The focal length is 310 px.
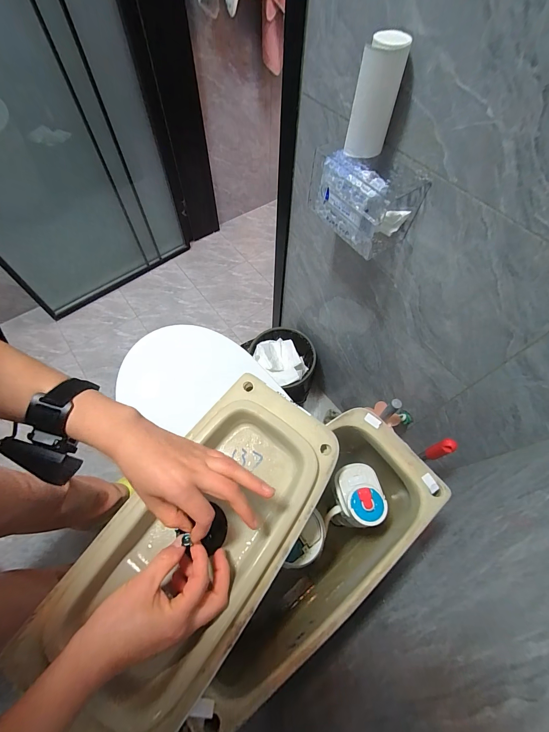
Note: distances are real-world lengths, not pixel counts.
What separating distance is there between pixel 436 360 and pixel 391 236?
0.279 m

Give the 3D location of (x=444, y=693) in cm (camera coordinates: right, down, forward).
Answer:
(14.6, 28.2, 26.3)

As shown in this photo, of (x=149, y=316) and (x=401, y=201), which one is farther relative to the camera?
(x=149, y=316)

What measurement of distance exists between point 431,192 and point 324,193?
0.581ft

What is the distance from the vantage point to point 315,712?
37.1 cm

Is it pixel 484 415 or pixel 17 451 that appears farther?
pixel 484 415

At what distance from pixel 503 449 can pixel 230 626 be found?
2.041 feet

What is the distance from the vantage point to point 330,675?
0.417 meters

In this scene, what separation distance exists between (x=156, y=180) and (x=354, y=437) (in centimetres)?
155.2

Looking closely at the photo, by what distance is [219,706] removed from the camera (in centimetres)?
30.7

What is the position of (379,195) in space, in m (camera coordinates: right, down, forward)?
(0.162, -0.264, 0.473)

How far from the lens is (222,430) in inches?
15.74

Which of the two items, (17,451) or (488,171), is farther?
(488,171)

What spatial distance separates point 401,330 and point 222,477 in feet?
1.837

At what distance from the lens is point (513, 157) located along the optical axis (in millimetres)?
384

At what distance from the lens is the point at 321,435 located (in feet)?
1.319

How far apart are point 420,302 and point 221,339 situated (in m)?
0.535

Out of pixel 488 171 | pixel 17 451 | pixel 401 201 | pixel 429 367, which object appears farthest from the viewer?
pixel 429 367

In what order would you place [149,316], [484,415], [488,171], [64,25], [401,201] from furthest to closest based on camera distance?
[149,316], [64,25], [484,415], [401,201], [488,171]

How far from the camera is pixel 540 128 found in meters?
0.351

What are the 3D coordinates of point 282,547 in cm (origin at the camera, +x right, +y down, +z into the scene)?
(0.9, 20.5, 34.5)

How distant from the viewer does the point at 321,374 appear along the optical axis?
1.192 metres

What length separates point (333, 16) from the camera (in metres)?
0.477
